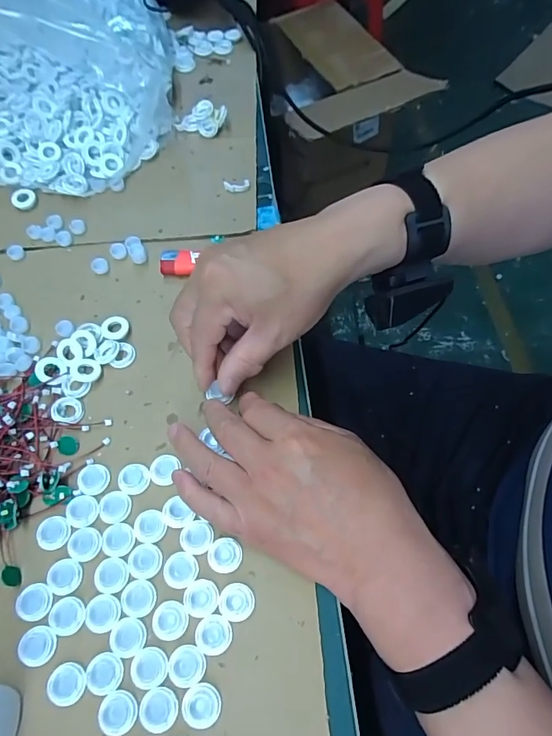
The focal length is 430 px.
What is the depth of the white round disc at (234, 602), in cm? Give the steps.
Endpoints: (236, 582), (236, 623)
Physical size ~ 2.6 cm
Size in pixels = 623 - 582 = 41 px
Distance from the camera = focal length * physical size / size in pixels = 430 * 2.6 / 41 = 27.3 cm
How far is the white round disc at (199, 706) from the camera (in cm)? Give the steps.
Endpoints: (201, 682), (201, 730)
Physical size ~ 2.8 cm
Size in pixels = 730 - 682 = 48 px
Distance from the camera = focal length * physical size / size in pixels = 430 * 2.8 / 48 = 25.1 cm
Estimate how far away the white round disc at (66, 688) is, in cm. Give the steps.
Endpoints: (66, 662), (66, 707)
Physical size ~ 2.7 cm
Size in pixels = 707 - 662 = 45 px
Distance from the camera = focal length * physical size / size in pixels = 430 * 2.7 / 45 = 25.8 cm
